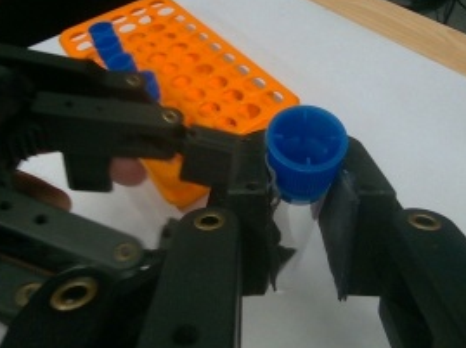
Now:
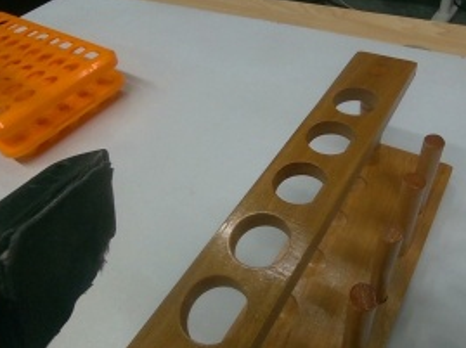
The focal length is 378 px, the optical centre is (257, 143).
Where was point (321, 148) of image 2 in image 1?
out of view
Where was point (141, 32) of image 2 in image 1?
[307, 46]
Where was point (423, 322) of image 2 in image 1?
out of view
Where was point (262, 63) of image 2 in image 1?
[463, 143]
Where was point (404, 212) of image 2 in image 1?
out of view
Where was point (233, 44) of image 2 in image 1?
[422, 99]
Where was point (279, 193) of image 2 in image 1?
out of view
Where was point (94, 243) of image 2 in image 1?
on the gripper
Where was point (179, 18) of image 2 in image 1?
[352, 37]
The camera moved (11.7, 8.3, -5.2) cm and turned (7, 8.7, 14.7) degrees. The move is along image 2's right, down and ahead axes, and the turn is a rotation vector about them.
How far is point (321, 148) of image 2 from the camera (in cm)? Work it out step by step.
Match in image 1: out of view, so can't triangulate
Depth by eye ≈ 28.8 cm
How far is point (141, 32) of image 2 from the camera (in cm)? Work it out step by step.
Match in image 1: (307, 46)
Lens distortion: small
With the camera's turn undone = (307, 46) rotated by (-7, -8.7, -14.7) degrees = (230, 92)
Parallax in x = 230 − 141 = 89 px
Pixels from centre = 230 − 257 = -27 px
Depth = (focal length × move right − pixels from centre × move ahead) ÷ parallax = (378 × 11.7 − (-27) × (-5.2)) ÷ 89 = (4422.6 − 140.4) ÷ 89 = 4282.2 ÷ 89 = 48.1 cm
